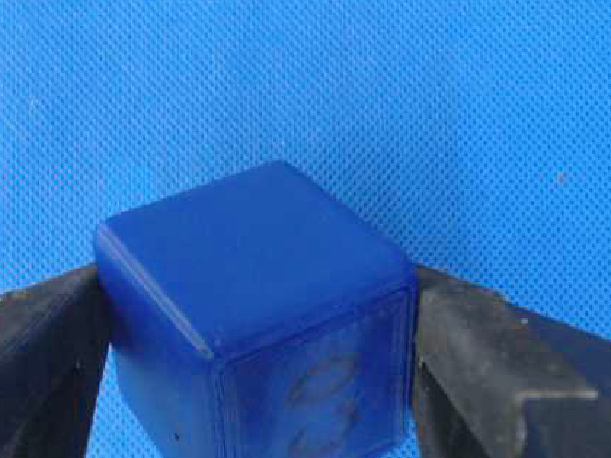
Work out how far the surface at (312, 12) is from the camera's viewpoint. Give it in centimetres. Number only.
20.2
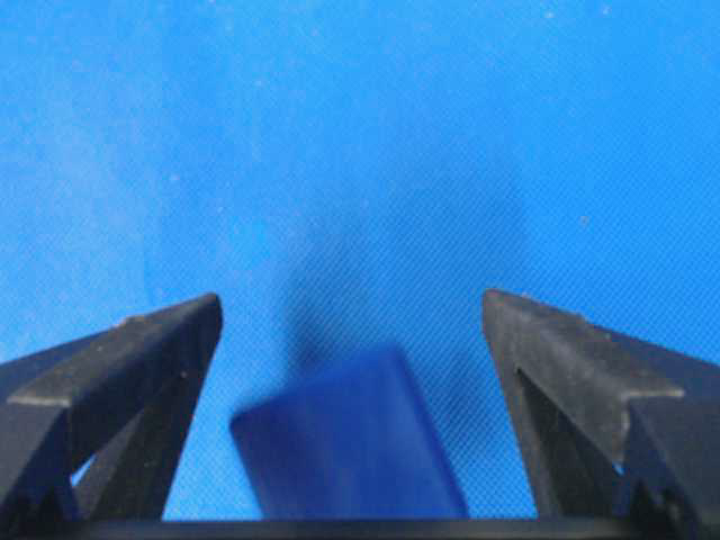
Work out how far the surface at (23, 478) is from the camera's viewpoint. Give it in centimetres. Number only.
8.0
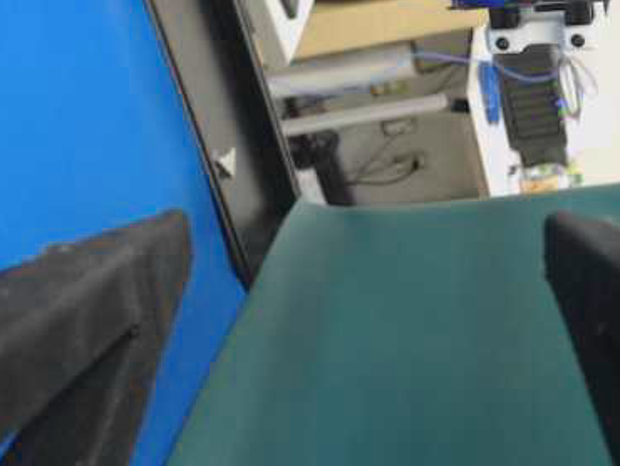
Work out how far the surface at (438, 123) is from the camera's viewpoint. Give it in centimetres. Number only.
308.9
